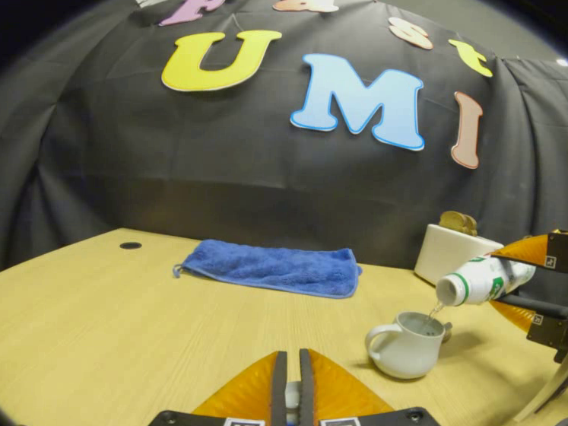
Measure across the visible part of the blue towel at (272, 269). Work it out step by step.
Real size ~ 37.3 cm
Edge pixels: (182, 263), (359, 275)
Size in pixels = sqrt((359 - 182)**2 + (275 - 263)**2) = 177 px
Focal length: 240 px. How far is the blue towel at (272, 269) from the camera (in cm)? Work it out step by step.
Depth = focal length * real size / size in pixels = 240 * 37.3 / 177 = 50.6 cm
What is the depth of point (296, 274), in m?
0.476
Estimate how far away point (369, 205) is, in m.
0.644
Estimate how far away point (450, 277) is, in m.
0.226
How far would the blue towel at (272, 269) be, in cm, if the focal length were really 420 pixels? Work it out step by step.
Depth = focal length * real size / size in pixels = 420 * 37.3 / 177 = 88.5 cm
